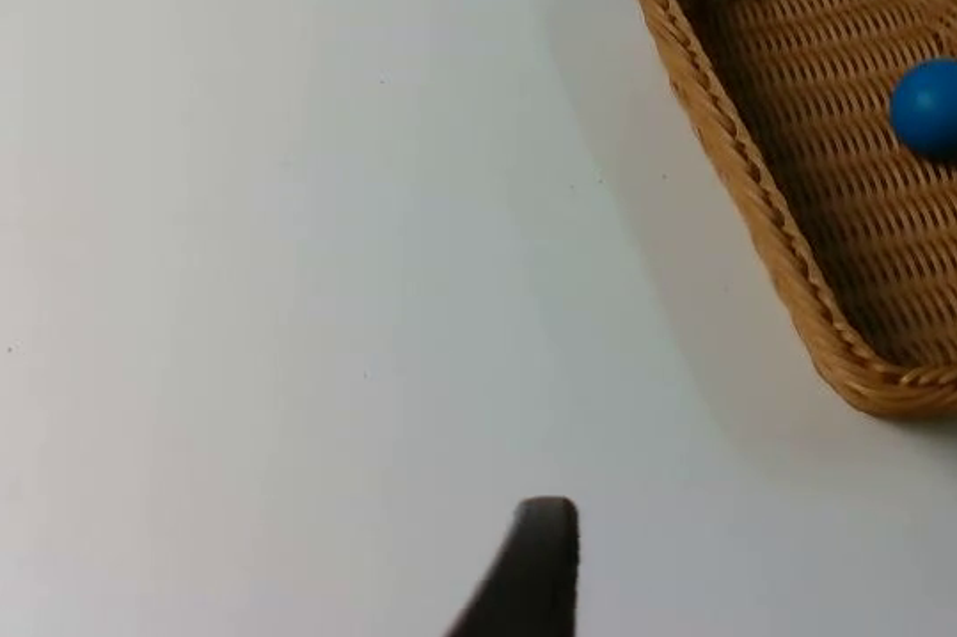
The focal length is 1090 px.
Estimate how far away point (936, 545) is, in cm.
41.1
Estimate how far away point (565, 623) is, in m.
0.085
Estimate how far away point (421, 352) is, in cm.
44.6
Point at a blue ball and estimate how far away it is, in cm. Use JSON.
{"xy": [940, 102], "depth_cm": 48.7}
